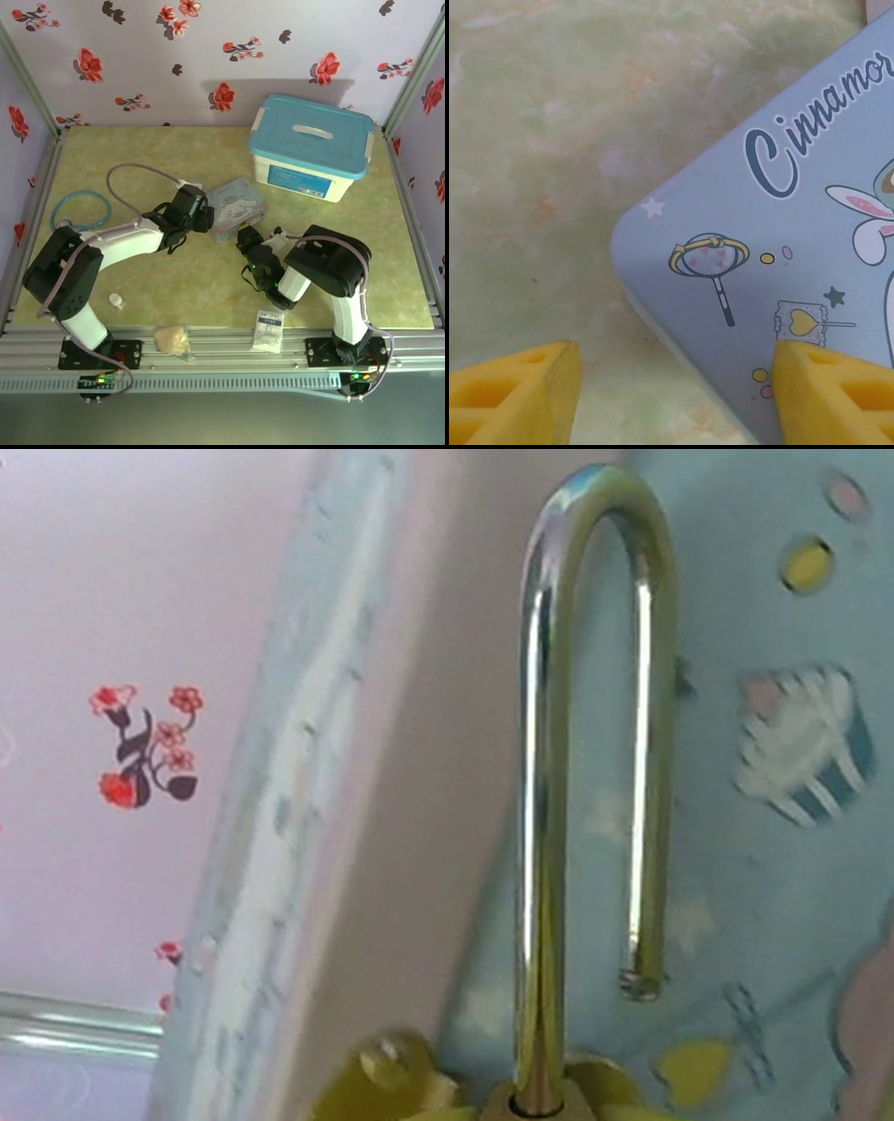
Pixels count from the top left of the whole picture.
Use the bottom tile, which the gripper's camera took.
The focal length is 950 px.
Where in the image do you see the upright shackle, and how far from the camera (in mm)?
[596, 506], 81 mm

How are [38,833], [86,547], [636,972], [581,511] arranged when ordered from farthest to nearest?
1. [38,833]
2. [86,547]
3. [636,972]
4. [581,511]

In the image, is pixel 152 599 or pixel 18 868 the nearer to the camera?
pixel 152 599

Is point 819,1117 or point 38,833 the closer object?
point 819,1117

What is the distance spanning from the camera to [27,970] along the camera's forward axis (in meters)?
0.78

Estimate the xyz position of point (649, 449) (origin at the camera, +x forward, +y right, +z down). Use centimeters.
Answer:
(9.4, 2.0, -3.4)

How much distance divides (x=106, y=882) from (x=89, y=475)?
0.32m

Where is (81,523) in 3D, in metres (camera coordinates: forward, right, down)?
(0.529, -0.196, -0.141)

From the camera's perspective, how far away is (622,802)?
0.10 m

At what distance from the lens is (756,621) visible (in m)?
0.10

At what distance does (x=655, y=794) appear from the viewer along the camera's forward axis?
9.6cm

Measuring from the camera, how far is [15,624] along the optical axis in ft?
1.87

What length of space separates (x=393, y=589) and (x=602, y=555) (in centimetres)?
2.1

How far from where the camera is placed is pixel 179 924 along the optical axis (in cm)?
75.2

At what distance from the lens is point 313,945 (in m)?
0.10

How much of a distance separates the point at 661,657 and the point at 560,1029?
3.7cm

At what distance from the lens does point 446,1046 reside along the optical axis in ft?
0.32

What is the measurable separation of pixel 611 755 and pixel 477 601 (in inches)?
0.87
